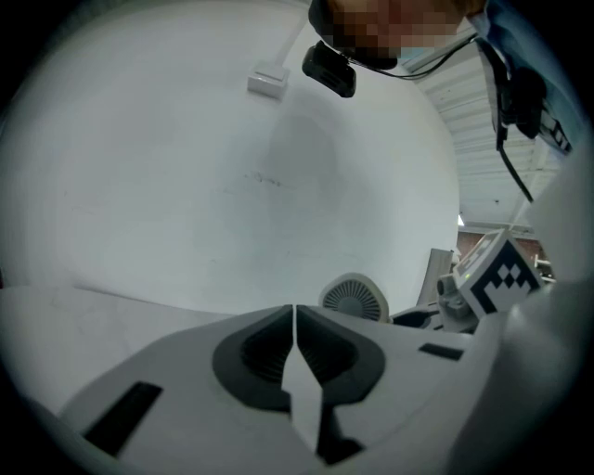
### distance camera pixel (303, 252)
12.9 inches

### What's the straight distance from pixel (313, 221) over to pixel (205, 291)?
11.4 inches

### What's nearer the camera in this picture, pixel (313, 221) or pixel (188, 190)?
Pixel (188, 190)

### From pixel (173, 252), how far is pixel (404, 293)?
34.3 inches

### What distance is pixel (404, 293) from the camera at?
21.9 inches

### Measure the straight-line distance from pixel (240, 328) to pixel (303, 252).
10.5 inches

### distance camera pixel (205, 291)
10.1 inches

